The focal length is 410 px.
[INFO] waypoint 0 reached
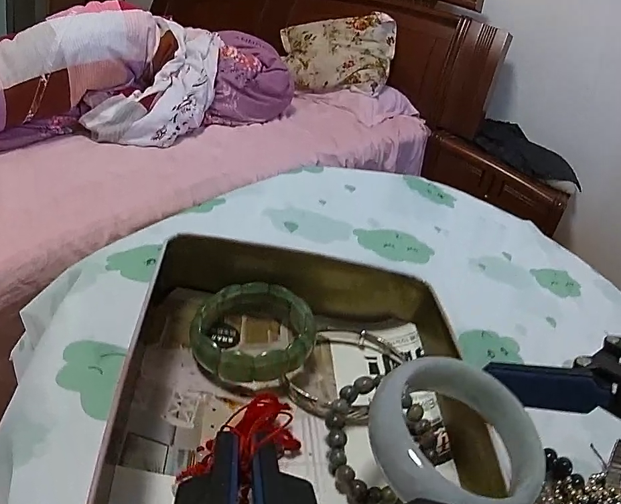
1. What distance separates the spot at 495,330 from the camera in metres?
0.276
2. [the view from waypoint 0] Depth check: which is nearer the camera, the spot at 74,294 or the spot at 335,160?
spot at 74,294
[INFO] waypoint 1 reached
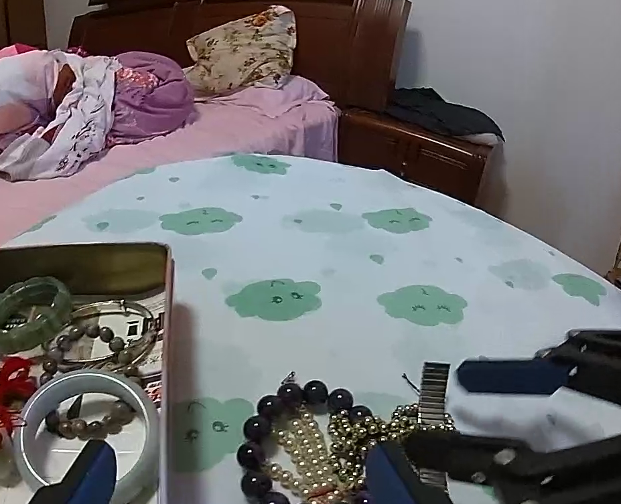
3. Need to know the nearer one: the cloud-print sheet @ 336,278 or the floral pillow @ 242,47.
cloud-print sheet
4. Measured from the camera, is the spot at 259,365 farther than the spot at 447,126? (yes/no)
No
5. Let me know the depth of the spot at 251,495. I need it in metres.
0.146
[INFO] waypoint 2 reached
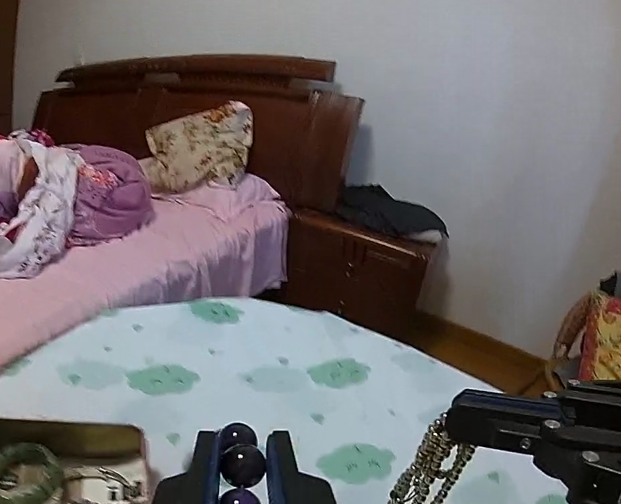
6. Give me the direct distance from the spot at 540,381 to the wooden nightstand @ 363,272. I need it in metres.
0.721
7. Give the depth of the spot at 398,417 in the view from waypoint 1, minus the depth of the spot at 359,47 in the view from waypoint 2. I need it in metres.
-1.398
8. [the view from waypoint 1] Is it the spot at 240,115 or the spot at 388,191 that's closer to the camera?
spot at 388,191
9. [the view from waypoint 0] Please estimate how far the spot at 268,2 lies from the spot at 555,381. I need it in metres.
2.049
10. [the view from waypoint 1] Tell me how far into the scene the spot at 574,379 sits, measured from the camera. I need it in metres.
0.155
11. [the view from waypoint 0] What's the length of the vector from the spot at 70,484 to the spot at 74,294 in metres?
0.121
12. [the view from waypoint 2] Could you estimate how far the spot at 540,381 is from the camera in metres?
0.885
